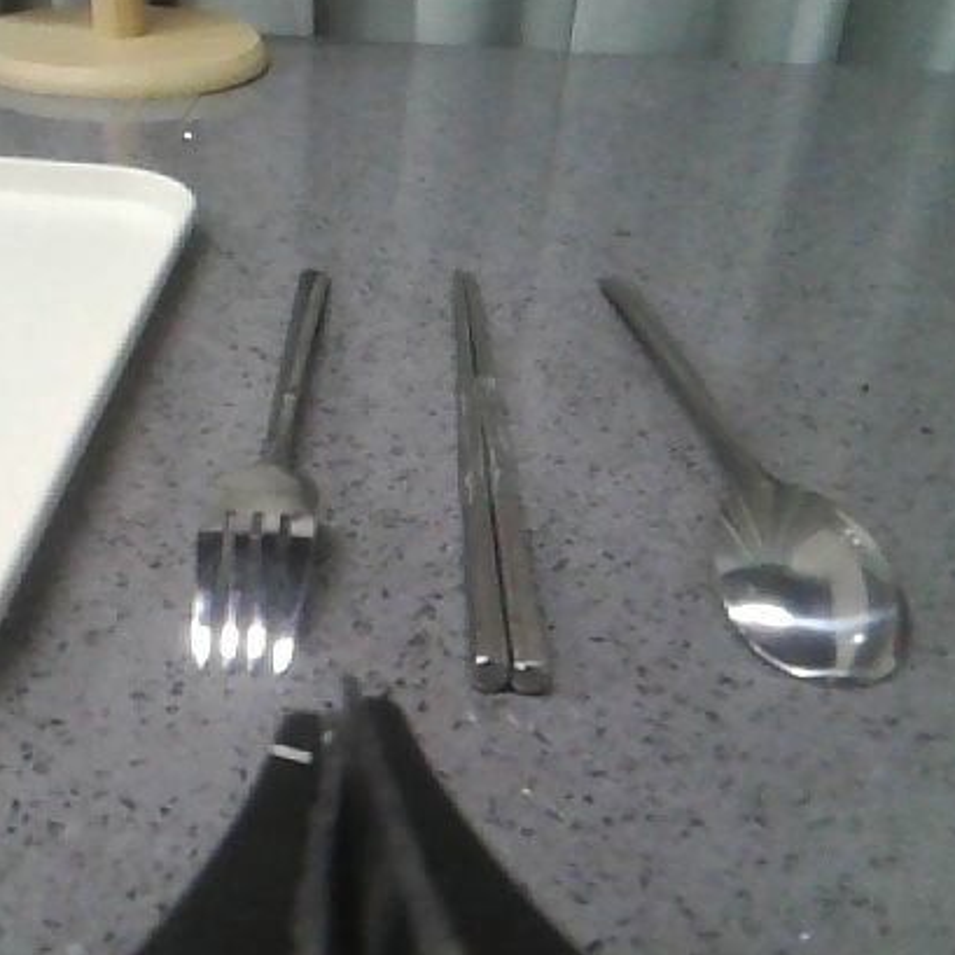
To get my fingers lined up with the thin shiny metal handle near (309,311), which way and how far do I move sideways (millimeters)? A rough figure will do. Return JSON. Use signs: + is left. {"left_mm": 9}
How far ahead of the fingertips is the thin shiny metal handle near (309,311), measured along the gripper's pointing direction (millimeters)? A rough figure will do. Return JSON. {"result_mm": 233}
